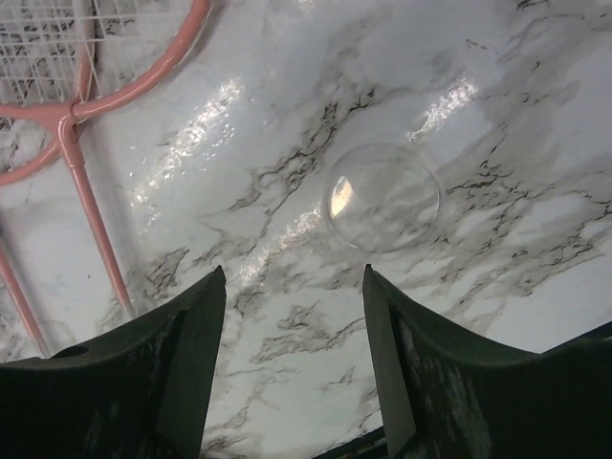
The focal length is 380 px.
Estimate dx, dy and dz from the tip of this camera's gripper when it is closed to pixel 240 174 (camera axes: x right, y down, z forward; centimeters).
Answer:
(-3.1, -5.1, 5.5)

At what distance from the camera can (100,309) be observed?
259mm

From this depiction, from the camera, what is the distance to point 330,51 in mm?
172

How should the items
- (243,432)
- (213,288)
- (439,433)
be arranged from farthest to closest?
(243,432), (213,288), (439,433)

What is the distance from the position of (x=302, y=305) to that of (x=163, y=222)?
0.328ft

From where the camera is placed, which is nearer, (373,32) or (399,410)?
(399,410)

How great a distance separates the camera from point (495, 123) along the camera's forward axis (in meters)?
0.181

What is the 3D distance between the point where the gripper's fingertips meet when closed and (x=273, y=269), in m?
0.084

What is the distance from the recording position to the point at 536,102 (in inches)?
6.90

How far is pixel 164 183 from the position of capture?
210mm

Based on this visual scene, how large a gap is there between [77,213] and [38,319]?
0.104 meters

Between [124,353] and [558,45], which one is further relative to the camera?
[558,45]

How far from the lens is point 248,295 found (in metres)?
0.243

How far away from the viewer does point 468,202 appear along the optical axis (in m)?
0.201

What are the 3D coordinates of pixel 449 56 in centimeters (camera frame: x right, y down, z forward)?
(6.4, -7.9, 16.9)

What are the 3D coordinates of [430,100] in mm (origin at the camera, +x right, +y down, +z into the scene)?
(58, -62, 179)

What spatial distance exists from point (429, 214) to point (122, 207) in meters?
0.176

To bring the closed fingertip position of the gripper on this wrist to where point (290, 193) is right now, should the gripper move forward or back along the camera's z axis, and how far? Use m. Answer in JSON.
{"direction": "forward", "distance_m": 0.058}

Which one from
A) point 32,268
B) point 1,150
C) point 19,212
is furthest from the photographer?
point 32,268

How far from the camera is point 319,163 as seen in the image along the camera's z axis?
0.648ft

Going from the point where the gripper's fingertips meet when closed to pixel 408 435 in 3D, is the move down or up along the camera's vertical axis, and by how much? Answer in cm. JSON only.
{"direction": "down", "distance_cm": 2.6}

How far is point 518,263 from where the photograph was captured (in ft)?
0.711

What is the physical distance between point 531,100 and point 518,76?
0.044ft

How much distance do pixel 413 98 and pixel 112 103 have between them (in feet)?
0.466

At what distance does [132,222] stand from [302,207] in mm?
103

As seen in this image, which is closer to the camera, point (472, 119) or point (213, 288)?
point (213, 288)

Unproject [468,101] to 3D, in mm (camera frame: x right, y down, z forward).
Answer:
(76, -62, 177)
